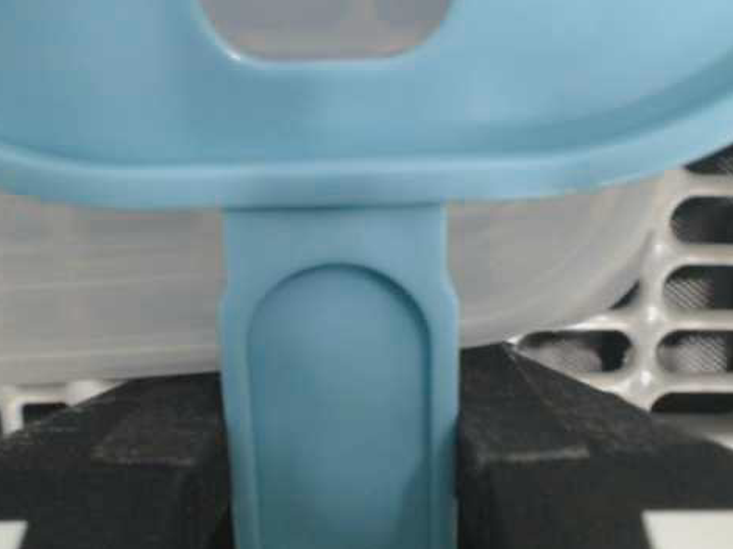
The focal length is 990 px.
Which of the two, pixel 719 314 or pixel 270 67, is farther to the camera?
pixel 719 314

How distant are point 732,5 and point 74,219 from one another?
2.85 inches

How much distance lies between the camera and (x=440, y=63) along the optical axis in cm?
9.8

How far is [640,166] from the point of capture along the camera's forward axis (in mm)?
98

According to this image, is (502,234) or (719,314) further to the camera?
(719,314)

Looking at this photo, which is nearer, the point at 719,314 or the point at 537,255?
the point at 537,255

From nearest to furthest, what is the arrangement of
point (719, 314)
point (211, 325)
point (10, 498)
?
point (10, 498), point (211, 325), point (719, 314)

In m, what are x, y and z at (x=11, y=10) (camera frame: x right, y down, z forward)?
(-0.034, -0.026, 0.096)

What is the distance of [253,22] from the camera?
0.320 ft

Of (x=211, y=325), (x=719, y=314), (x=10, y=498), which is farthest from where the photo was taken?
(x=719, y=314)

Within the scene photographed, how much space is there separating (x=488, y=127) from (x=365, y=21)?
16mm

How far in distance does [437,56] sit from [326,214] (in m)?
0.019

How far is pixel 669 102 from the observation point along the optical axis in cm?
9.8

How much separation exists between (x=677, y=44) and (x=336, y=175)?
0.036m

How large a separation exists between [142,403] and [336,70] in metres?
0.045

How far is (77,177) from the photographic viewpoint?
9.6 cm

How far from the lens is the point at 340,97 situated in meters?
0.099

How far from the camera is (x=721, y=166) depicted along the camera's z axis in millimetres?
194

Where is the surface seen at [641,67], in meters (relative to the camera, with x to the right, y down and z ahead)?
(0.027, -0.020, 0.098)

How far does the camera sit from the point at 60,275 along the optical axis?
0.114 metres

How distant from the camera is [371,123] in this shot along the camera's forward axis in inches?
3.93

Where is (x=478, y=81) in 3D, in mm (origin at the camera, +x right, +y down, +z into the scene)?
(11, -19, 99)
